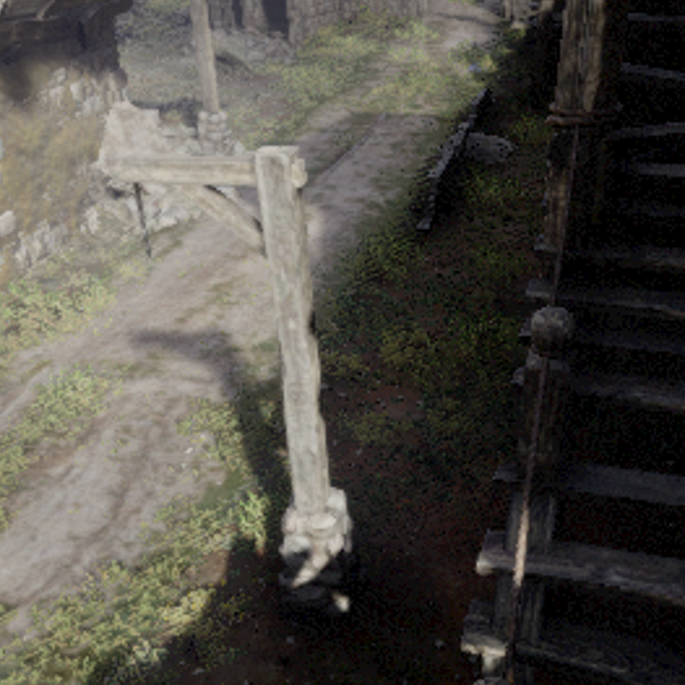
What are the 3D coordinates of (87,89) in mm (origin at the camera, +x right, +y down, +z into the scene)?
(-4997, -5199, 18807)

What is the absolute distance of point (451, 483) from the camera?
34.3ft

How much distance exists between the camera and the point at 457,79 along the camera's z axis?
2721 cm

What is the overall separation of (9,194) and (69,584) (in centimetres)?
921

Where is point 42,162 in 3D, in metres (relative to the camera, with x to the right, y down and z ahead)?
(-5.41, -3.38, 17.38)

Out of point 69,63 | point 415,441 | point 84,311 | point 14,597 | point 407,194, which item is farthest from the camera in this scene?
point 407,194

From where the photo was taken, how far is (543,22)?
2319cm

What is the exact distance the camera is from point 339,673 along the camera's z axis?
8260 mm

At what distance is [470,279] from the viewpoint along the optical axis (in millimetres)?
15556

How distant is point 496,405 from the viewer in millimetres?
12054

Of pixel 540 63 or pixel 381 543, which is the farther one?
pixel 540 63

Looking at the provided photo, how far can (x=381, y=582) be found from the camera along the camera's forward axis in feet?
30.3

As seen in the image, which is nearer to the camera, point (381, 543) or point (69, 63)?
point (381, 543)

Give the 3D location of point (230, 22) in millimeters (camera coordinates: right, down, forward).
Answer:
(-3848, -12163, 33574)

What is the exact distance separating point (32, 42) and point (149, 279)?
4.67 metres

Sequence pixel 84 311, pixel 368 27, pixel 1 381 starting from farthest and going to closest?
pixel 368 27
pixel 84 311
pixel 1 381

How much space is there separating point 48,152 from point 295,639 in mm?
12115

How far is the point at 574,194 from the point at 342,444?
6459 millimetres

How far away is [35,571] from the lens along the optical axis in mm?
9830

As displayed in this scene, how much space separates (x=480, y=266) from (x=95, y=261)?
295 inches

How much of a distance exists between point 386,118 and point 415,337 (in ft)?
40.8

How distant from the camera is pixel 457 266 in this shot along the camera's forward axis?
15970 millimetres

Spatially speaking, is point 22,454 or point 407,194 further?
point 407,194
